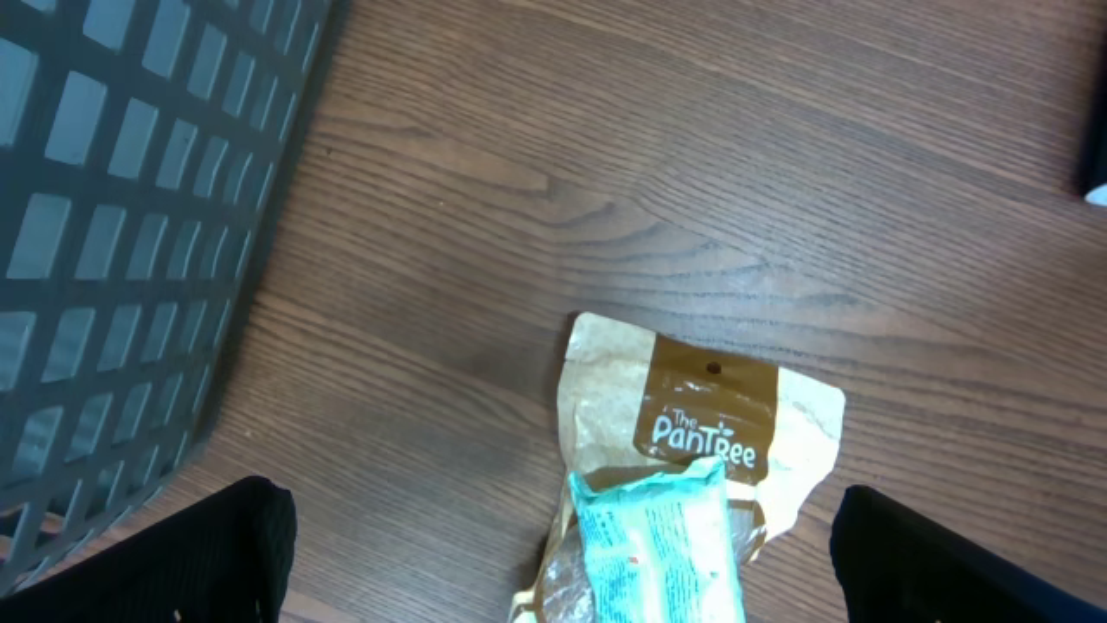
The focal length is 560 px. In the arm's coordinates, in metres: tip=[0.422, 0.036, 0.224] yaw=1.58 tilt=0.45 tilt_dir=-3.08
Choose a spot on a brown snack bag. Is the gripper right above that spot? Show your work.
Brown snack bag: at (666, 404)
Spot straight below the gripper: (563, 376)
Gap right in the image ~ 0.052 m
Gap up in the image ~ -0.012 m
Image right, in the arm's axes = (cos(yaw), sin(yaw)) = (cos(1.58), sin(1.58)) = (-0.009, 1.000)
Image up, in the arm's axes = (-sin(yaw), cos(yaw)) = (-1.000, -0.009)
Move = gap right * image right + gap up * image up = 0.052 * (-0.009, 1.000) + (-0.012) * (-1.000, -0.009) = (0.012, 0.052) m
Target = tip + move = (0.422, 0.036) + (0.012, 0.052) = (0.434, 0.088) m
Distance to move = sqrt(0.012**2 + 0.052**2) = 0.053 m
Lined up (within 0.02 m)? 0.053 >= 0.02, so no
